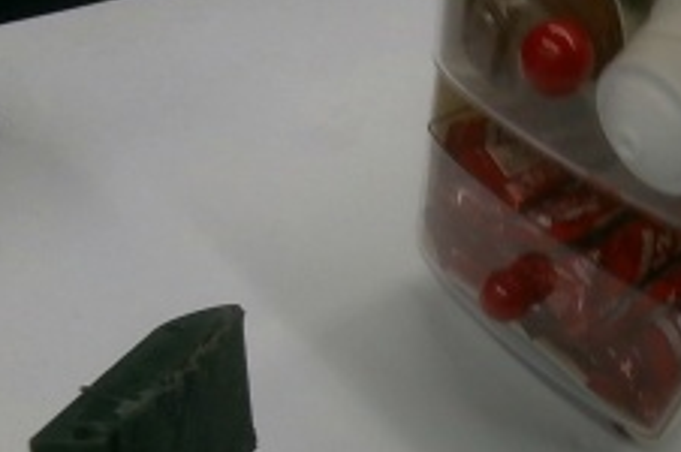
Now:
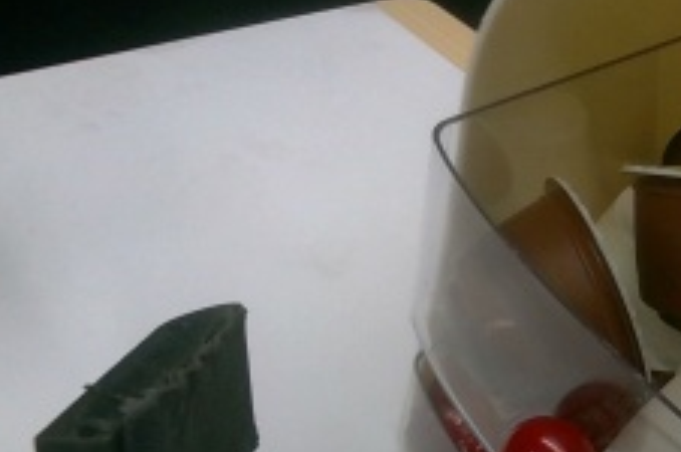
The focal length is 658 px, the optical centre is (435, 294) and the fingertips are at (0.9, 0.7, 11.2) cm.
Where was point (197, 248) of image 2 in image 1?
[219, 136]
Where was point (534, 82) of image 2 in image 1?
out of view
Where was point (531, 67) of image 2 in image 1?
out of view
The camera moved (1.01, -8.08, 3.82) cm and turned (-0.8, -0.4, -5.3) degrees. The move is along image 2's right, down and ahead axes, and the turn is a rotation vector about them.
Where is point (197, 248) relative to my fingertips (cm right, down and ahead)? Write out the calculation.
Same point in image 1: (219, 136)
Lens distortion: small
With the camera's turn undone = (219, 136) rotated by (0.8, 0.4, 5.3) degrees = (239, 107)
Disparity in y = 107 - 248 = -141 px
Pixels from centre = 107 - 294 = -187 px
Depth = (focal length × move down - pixels from centre × move ahead) / disparity = (658 × (-8.08) - (-187) × 3.82) / (-141) = (-5316.64 - (-714.34)) / (-141) = -4602.3 / (-141) = 32.6 cm
Right of the camera = (x - centre x) × depth / focal length = (197 - 435) × 32.6 / 658 = -11.8 cm
Down from the camera = (y - centre y) × depth / focal length = (248 - 294) × 32.6 / 658 = -2.3 cm
From the fingertips = (right, down, depth) - fingertips = (-11.8, -2.3, 32.6) - (0.9, 0.7, 11.2) = (-12.7, -3.0, 21.4) cm
Would closing now pinch that exact spot? no
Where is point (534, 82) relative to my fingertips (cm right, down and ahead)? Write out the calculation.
Same point in image 1: out of view, so can't triangulate
Depth ≈ 13.8 cm
Right of the camera = (x - centre x) × depth / focal length = (534 - 435) × 13.8 / 658 = 2.1 cm
Down from the camera = (y - centre y) × depth / focal length = (82 - 294) × 13.8 / 658 = -4.4 cm
From the fingertips = (right, down, depth) - fingertips = (2.1, -4.4, 13.8) - (0.9, 0.7, 11.2) = (1.2, -5.1, 2.6) cm
Would closing now pinch that exact spot? no
